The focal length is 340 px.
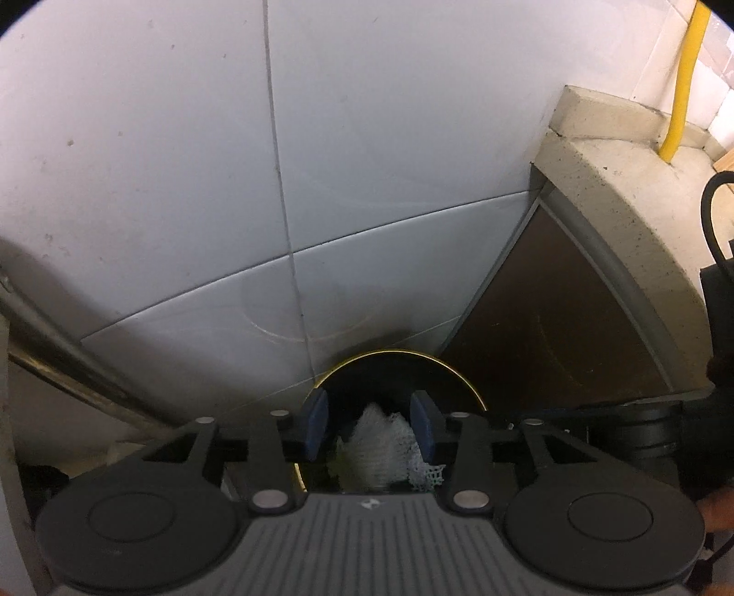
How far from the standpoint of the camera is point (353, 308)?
0.320m

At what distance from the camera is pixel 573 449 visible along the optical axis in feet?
0.242

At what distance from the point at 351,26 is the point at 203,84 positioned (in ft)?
0.214

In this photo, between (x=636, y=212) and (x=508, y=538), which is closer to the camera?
(x=508, y=538)

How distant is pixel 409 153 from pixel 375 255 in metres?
0.093

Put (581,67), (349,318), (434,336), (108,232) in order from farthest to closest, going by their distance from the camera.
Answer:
(434,336) → (349,318) → (581,67) → (108,232)

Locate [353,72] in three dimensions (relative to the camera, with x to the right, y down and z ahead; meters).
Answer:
(-0.007, -0.111, 0.126)

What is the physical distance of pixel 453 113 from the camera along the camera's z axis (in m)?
0.169

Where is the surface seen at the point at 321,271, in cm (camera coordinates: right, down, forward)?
(-3.5, -3.4, 24.7)

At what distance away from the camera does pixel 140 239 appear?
0.475 feet

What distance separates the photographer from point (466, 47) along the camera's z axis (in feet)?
0.427

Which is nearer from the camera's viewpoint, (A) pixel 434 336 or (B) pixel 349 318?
(B) pixel 349 318

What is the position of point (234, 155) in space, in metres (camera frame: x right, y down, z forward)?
(-0.062, -0.075, 0.137)

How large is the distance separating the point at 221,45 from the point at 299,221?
11.6cm

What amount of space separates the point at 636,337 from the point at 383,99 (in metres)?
0.254

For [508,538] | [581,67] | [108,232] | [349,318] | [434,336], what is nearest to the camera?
[508,538]

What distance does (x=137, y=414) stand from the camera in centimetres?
22.3

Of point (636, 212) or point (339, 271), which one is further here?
point (339, 271)

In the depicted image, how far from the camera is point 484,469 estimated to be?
2.72 inches

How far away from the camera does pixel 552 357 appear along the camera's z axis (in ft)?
1.087

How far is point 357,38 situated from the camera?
0.111 metres

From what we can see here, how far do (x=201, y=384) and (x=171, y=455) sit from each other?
0.254m

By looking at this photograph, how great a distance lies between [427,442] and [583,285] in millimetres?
241
